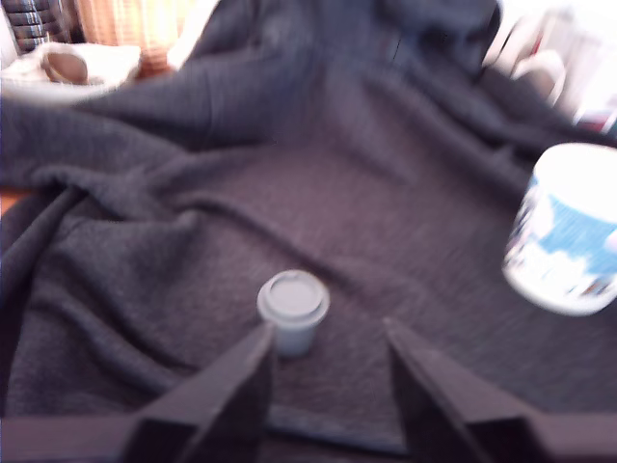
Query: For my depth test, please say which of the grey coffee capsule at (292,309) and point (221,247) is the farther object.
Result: point (221,247)
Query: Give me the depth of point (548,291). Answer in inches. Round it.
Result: 11
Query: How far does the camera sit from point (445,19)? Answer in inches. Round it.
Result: 18
